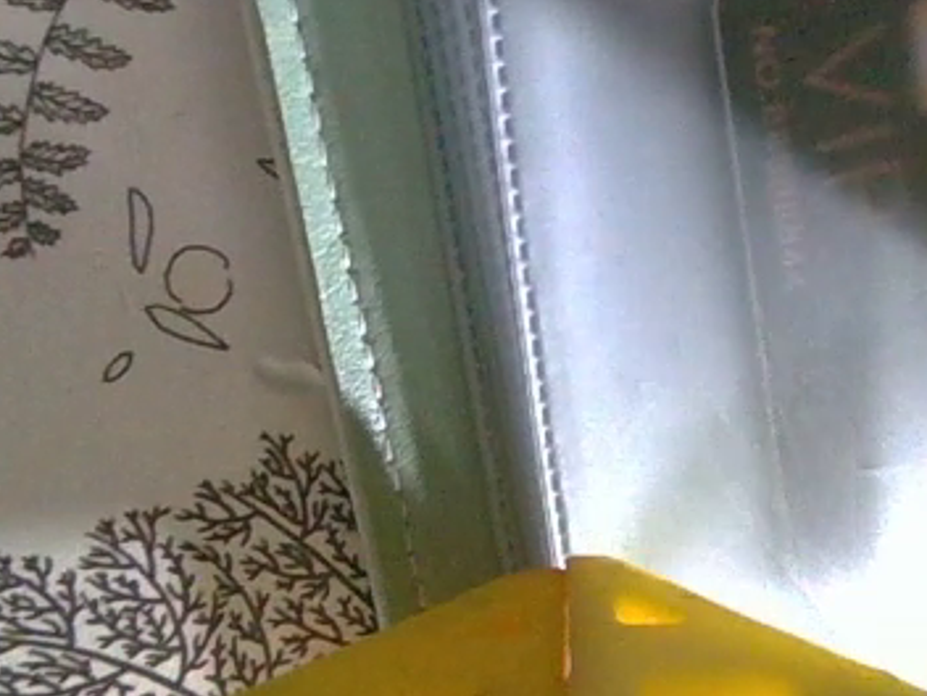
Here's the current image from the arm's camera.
Turning the picture 90 degrees anticlockwise into portrait, which half would hold the dark VIP card at (899, 77), the top or bottom?
top
Would the fern-printed table cover at (22, 499) mostly fit inside a crop of the image's right half?
no
